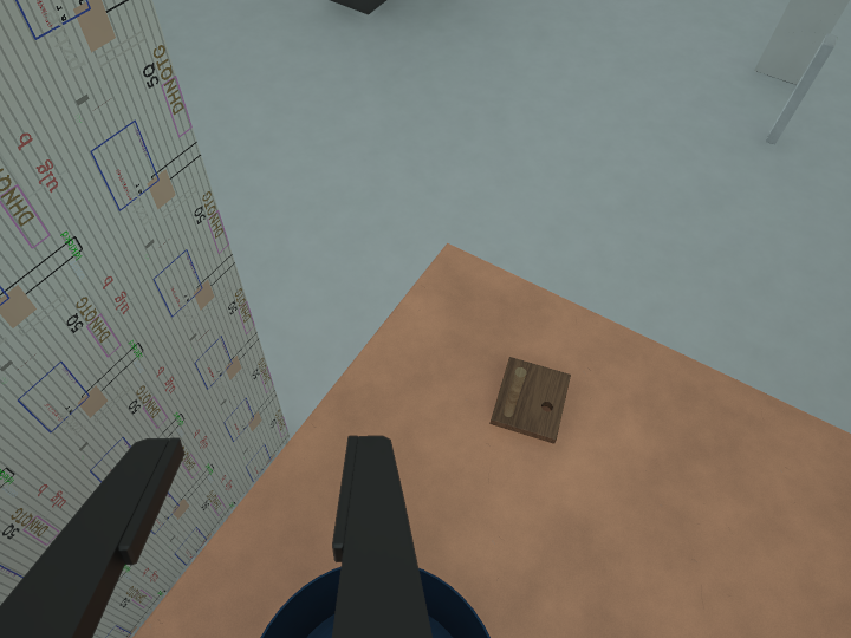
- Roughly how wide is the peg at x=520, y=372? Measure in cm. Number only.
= 0.8
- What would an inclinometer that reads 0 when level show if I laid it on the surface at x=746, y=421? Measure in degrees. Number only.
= 0
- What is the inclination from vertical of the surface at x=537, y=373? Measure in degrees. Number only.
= 90
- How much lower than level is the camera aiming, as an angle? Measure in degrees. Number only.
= 55
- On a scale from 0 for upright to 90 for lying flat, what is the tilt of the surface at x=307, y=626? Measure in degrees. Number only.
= 5
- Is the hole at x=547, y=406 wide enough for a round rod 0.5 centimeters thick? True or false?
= True.
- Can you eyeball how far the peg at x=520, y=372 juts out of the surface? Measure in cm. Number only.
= 6.3
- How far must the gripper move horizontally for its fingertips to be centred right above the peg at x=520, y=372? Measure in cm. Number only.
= 20.7
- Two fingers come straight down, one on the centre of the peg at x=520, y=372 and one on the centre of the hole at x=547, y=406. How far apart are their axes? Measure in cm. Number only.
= 3.2
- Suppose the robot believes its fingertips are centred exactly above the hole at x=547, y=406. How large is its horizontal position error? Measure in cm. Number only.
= 23.0
